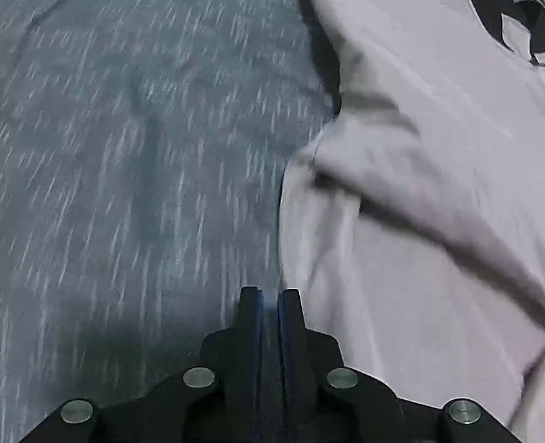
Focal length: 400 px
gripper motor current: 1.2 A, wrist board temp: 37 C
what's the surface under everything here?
Blue-grey cloth with white flecks
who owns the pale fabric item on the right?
I can't tell who owns it from a photo.
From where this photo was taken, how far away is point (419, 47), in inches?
roughly 8.3 inches
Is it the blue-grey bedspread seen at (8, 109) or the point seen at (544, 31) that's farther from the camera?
the point seen at (544, 31)
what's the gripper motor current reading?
The gripper motor current is 1.2 A.
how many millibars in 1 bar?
1000 millibars
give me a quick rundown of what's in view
A pale, crumpled piece of fabric, possibly a garment, lies on the right over a blue-grey cloth with small white marks. Black gripper parts with round metal screws show along the bottom edge, and there's another dark part with similar fittings in the top right corner.
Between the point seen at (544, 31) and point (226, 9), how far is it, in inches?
roughly 13.8 inches
